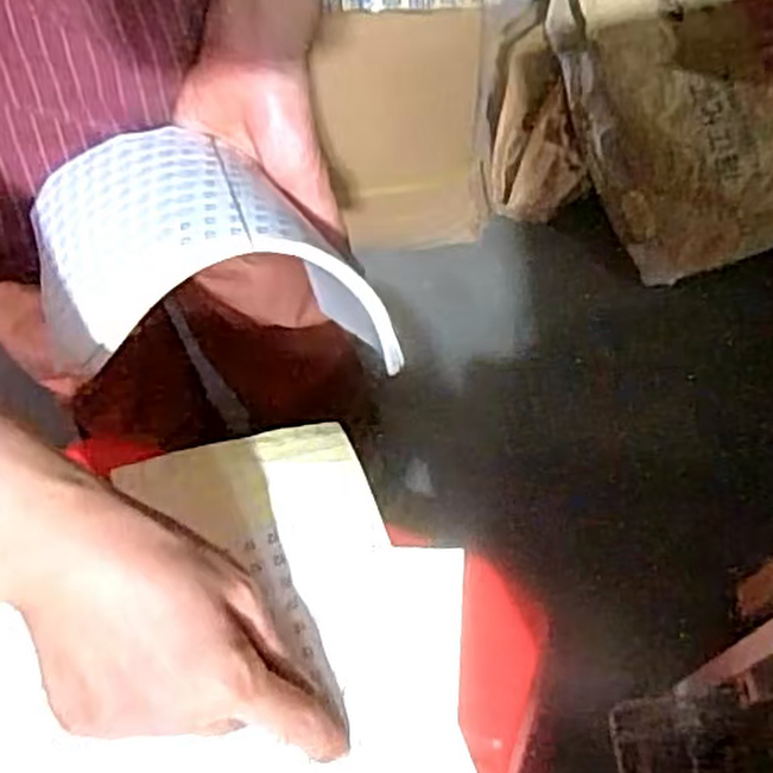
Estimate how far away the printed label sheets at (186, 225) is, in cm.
44.8
